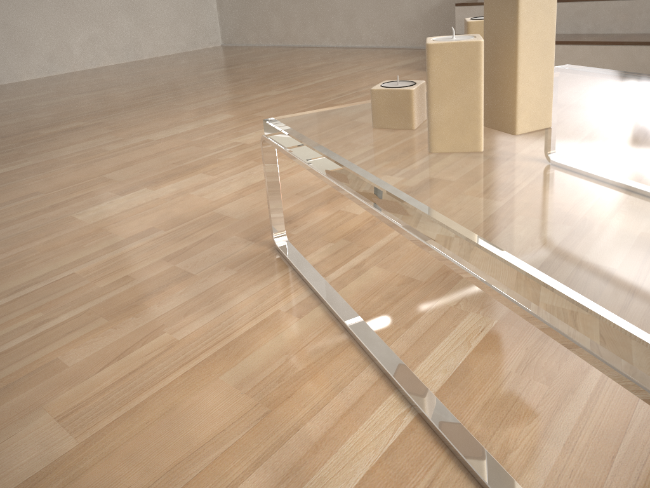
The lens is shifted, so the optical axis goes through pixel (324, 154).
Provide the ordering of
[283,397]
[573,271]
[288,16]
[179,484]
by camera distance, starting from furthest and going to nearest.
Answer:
[288,16]
[283,397]
[179,484]
[573,271]

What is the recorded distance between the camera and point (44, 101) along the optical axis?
110 inches

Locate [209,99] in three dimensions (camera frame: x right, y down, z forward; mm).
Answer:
(-516, -249, 2492)

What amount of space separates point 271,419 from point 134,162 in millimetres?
1160

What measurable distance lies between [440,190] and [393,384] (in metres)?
0.26

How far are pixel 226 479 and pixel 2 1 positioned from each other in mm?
3731

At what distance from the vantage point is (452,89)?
26.2 inches

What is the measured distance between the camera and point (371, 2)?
3.71 m

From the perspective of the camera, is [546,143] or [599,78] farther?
[599,78]

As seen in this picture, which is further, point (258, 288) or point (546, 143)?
point (258, 288)

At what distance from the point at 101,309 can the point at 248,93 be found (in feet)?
5.73

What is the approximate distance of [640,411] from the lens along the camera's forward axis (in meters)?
0.60

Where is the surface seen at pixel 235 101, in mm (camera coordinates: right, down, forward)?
(-383, -227, 2387)

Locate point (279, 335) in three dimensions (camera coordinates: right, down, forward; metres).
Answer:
(-0.06, 0.25, 0.78)

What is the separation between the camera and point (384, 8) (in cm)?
365

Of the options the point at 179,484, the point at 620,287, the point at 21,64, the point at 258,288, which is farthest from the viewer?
the point at 21,64

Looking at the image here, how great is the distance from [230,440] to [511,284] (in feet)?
1.21

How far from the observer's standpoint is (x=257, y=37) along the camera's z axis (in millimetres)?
4509

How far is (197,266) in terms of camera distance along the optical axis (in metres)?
0.99

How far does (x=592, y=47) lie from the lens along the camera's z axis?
220 cm

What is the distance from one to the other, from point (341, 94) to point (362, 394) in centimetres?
179

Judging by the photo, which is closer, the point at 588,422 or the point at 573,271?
the point at 573,271

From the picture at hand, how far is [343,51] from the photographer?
3749mm
